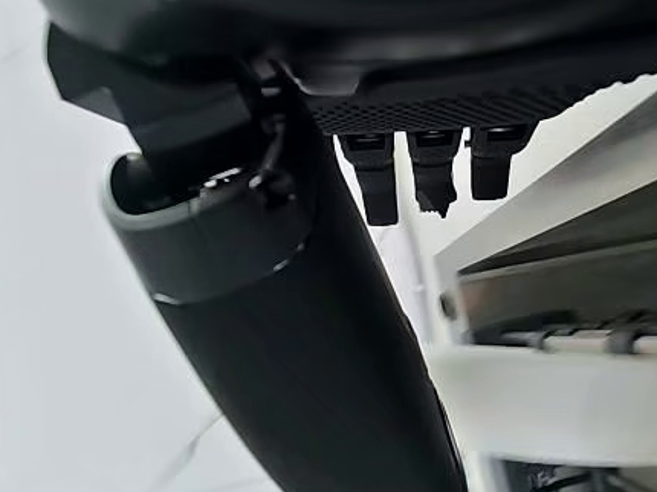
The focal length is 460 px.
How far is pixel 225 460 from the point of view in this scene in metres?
0.492

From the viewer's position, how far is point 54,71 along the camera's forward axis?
5.5cm

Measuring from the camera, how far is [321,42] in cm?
5.2

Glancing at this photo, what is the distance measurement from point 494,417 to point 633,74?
0.112 meters

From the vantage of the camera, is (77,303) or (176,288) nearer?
(176,288)

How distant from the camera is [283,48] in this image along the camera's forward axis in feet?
0.174

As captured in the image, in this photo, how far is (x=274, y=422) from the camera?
0.221 ft

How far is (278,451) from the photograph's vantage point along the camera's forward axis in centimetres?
7.0

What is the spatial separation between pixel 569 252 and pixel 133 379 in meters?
0.453

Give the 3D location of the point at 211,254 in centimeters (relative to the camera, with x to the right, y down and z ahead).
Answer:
(-1.4, 0.1, 5.7)

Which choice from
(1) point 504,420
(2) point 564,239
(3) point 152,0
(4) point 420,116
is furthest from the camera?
(2) point 564,239

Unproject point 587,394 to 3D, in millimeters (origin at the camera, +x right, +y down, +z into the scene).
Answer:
(70, 41, 120)

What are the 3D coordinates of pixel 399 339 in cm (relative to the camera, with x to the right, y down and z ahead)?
(1.1, 1.4, 6.9)

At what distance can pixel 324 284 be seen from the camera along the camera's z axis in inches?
2.40

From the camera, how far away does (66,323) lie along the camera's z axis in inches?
19.52

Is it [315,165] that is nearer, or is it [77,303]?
[315,165]

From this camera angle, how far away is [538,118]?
80 millimetres

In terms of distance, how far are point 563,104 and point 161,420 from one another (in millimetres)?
517

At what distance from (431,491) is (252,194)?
0.059 m

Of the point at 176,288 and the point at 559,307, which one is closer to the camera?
the point at 176,288

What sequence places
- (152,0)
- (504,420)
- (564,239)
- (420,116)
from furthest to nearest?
(564,239) → (504,420) → (420,116) → (152,0)

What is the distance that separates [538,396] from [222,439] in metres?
0.432

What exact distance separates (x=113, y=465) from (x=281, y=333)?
1.694 ft
